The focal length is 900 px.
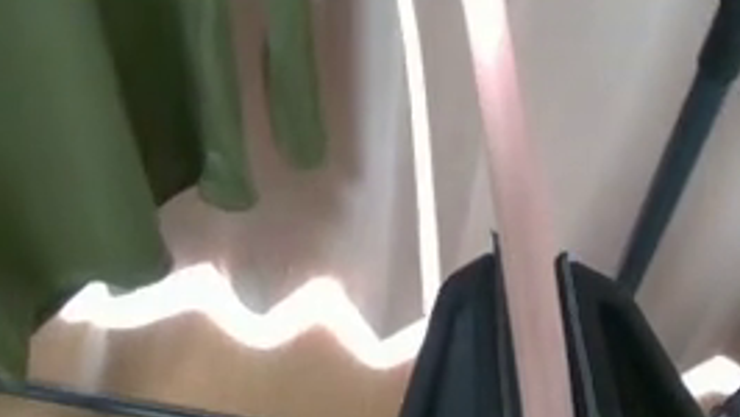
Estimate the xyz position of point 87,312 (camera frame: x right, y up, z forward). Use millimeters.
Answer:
(-332, -127, 1112)

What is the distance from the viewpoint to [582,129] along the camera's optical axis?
0.875 meters

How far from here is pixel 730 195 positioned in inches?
36.11

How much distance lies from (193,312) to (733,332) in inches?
26.15

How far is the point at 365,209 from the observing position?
3.239 ft

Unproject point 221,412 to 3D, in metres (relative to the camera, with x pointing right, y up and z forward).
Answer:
(-0.170, -0.237, 1.055)

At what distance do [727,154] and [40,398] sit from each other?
78.2 cm

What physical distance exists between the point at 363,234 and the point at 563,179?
23.2cm

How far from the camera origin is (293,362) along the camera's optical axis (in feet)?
3.583

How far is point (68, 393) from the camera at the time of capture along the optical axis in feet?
3.436

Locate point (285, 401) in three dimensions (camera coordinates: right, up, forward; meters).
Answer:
(-0.098, -0.227, 1.064)

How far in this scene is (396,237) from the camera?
3.338 feet

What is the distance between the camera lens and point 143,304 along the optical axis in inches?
44.26

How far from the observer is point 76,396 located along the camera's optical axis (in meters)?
1.046

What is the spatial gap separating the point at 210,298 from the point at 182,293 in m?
0.039

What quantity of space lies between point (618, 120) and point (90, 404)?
65.4cm

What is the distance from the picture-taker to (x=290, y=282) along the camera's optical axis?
3.612 ft
